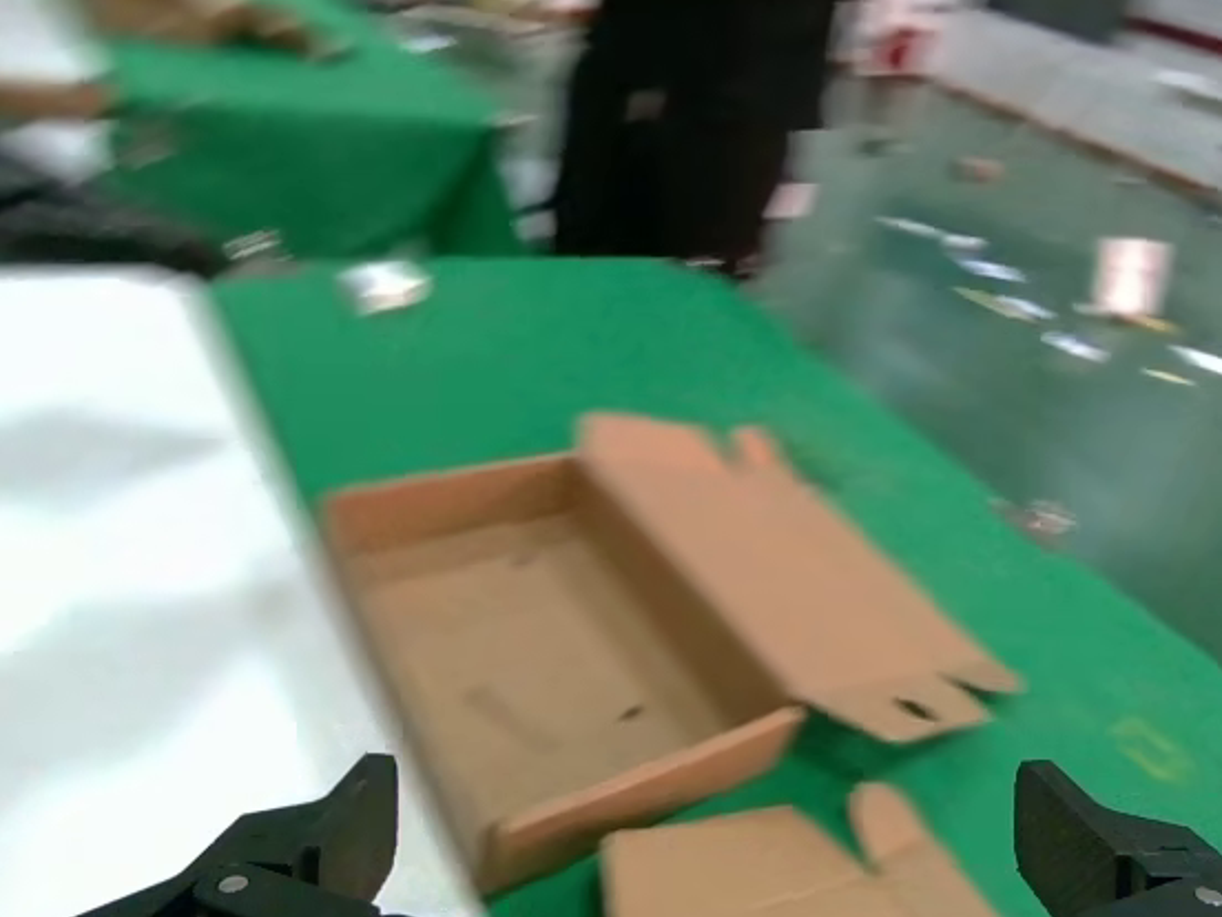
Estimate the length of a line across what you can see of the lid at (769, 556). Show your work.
Actual span ~ 32.2 cm
Opposite edges: (621, 414), (950, 729)
Span in the image = sqrt((950 - 621)**2 + (729 - 414)**2) = 455 px
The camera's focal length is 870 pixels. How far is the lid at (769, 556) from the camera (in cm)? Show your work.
Depth = focal length * actual span / span in the image = 870 * 32.2 / 455 = 61.6 cm
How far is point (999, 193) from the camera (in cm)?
533.4
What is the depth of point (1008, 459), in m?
2.596
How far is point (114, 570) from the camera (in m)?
0.487
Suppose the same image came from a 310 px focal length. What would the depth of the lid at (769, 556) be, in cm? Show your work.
Depth = focal length * actual span / span in the image = 310 * 32.2 / 455 = 21.9 cm
